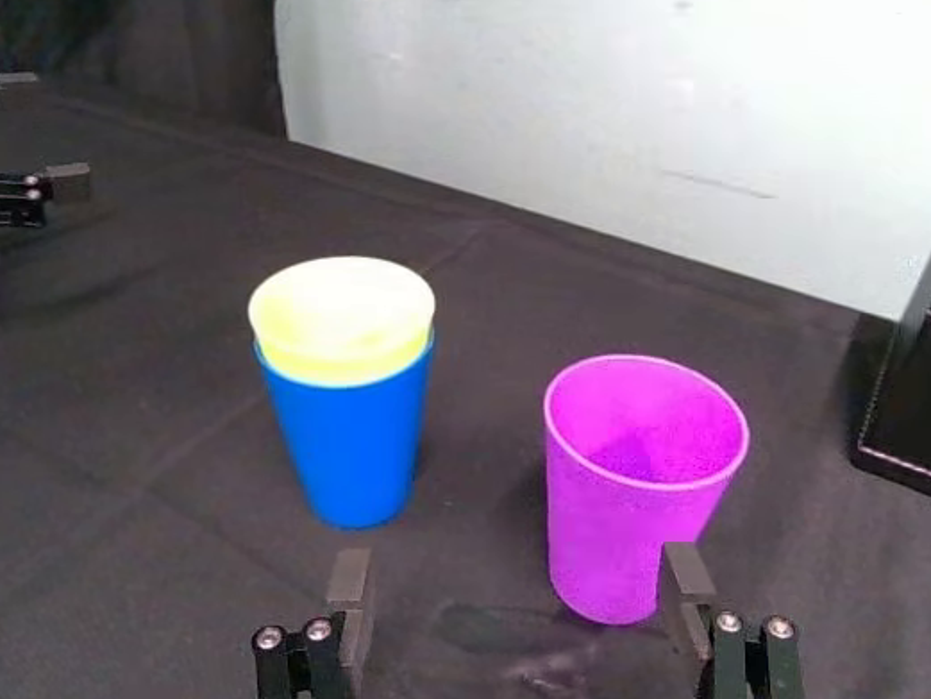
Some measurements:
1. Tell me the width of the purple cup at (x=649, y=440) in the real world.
2.2 inches
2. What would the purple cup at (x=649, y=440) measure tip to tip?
3.5 inches
